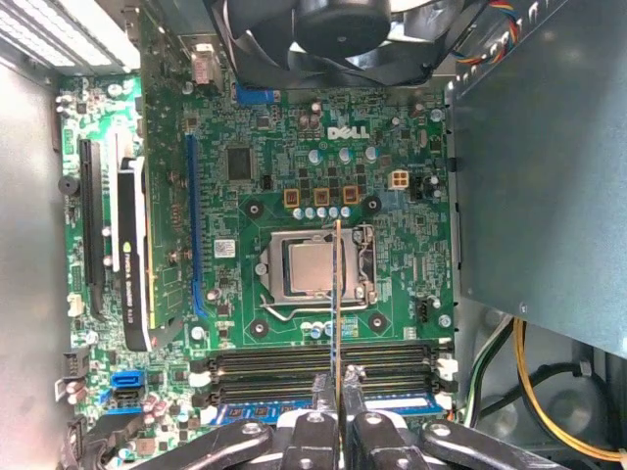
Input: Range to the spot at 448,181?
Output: Approximately 25.0 centimetres.
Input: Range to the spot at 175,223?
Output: Approximately 20.5 centimetres.
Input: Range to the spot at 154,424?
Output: Approximately 24.5 centimetres.
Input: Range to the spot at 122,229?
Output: Approximately 17.5 centimetres.
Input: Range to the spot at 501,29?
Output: Approximately 18.7 centimetres.
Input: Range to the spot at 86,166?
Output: Approximately 23.4 centimetres.
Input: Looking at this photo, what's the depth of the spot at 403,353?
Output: Approximately 24.3 centimetres.
